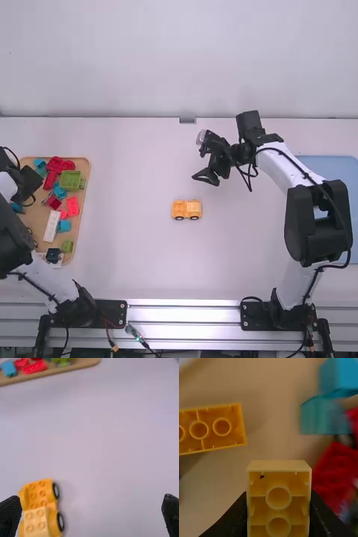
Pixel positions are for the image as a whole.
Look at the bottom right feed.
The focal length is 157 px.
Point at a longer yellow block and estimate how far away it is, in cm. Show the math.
Position in the image: (210, 439)
Endpoints: (193, 409), (198, 452)
Span in the image = √((198 − 193)² + (452 − 409)²) = 43 px
Actual span ≈ 3.3 cm
Depth = focal length × actual span / span in the image = 157 × 3.3 / 43 = 12.0 cm
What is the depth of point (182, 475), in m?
0.137
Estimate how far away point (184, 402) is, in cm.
13.6
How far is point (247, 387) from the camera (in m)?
0.146
